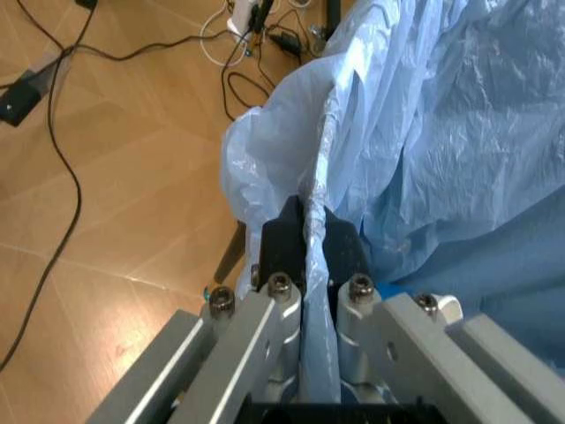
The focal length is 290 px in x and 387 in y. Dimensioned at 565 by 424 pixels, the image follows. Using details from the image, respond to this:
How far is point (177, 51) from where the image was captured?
1.056 meters

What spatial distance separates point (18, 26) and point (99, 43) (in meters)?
0.208

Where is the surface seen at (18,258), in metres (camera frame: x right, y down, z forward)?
(-0.637, 0.077, 0.686)

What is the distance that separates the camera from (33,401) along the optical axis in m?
0.617

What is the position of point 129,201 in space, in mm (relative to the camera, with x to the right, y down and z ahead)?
(-440, -30, 823)

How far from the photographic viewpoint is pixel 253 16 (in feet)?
3.668

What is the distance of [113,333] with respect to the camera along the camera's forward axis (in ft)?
2.313

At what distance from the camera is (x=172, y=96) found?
3.234ft

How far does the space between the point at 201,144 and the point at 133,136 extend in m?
0.208

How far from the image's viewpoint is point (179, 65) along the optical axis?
1.039m

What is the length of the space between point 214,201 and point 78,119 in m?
0.439

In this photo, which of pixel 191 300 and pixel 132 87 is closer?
pixel 191 300

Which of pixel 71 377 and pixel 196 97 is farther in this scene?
pixel 196 97

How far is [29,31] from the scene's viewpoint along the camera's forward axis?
34.35 inches

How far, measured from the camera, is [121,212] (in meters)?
0.805

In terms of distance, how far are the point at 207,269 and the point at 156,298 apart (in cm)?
14.7

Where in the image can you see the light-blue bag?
[441,132]

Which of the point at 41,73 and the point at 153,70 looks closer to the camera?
the point at 41,73
